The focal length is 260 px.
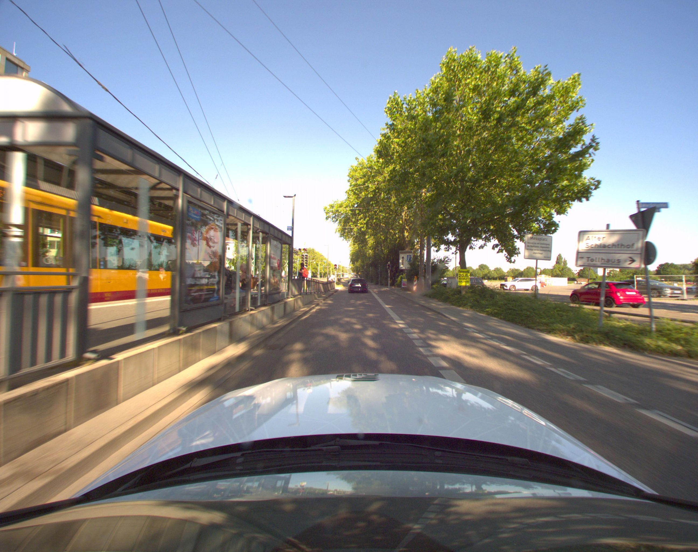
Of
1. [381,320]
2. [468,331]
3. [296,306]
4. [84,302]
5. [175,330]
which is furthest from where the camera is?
[296,306]

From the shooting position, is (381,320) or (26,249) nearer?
(26,249)

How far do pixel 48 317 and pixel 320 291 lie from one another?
17504 mm

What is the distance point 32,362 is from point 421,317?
953cm

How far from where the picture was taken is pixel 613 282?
15350mm

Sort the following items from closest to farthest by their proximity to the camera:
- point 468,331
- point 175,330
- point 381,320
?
point 175,330
point 468,331
point 381,320

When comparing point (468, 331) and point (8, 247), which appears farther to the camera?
point (468, 331)

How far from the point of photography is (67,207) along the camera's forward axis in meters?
6.71

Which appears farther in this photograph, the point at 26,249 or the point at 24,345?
the point at 26,249

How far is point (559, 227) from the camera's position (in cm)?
1025

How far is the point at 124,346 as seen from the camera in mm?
3493

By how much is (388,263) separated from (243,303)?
28.5m

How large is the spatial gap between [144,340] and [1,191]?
5321 mm

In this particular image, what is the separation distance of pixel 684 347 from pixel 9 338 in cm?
1074

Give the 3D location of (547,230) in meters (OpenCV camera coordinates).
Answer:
(7.97, -1.80, 10.77)

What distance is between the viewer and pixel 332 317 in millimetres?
10520

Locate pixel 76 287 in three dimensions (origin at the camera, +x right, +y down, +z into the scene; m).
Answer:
(-2.82, 0.13, 2.65)

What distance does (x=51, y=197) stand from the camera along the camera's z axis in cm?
654

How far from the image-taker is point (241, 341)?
5972 mm

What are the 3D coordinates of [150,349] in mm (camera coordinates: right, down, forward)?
(-2713, 983, 3480)

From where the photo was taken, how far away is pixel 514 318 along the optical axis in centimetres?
914

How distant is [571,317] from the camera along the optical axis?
8.06 m

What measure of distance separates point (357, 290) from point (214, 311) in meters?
19.0
